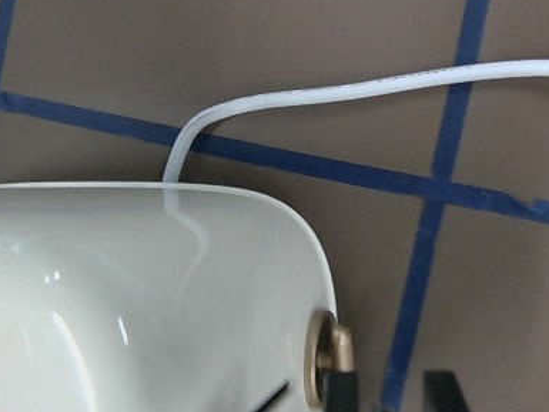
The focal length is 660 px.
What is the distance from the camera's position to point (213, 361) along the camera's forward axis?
18.5 centimetres

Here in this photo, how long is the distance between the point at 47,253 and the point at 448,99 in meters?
0.204

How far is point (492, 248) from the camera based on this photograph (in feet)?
0.998

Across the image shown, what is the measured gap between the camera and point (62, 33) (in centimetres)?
35.7

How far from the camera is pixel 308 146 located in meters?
0.325

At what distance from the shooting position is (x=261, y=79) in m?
0.329

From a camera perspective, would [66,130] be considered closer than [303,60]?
No

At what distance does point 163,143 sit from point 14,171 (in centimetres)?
8.7

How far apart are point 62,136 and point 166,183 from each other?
7.5cm

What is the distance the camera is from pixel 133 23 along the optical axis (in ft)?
1.134

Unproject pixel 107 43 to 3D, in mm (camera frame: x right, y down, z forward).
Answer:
(-86, -85, 350)

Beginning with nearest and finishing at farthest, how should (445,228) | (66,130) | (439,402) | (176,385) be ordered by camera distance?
(439,402), (176,385), (445,228), (66,130)

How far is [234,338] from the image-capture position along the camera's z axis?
7.81 inches

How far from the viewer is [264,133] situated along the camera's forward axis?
1.085ft

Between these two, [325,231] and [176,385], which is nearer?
[176,385]

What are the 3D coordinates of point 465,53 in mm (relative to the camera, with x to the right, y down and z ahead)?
(90, -72, 300)

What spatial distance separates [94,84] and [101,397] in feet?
0.769

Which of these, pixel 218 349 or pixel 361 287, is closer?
pixel 218 349

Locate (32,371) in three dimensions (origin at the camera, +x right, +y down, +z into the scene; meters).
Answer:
(-0.052, 0.036, 0.152)

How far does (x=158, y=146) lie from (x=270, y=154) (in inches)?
2.35

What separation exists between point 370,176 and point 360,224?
0.024 meters

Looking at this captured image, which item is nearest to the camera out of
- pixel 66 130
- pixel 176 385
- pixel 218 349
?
pixel 176 385

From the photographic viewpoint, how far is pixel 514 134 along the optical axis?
297 millimetres
